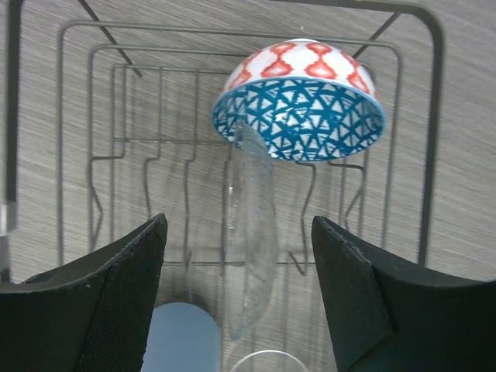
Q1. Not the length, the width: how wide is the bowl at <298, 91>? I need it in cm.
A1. Measured across, the bowl at <298, 91> comes to 9.3cm.

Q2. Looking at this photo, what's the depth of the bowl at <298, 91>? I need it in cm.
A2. Relative to the camera, the bowl at <298, 91> sits at a depth of 24.3cm.

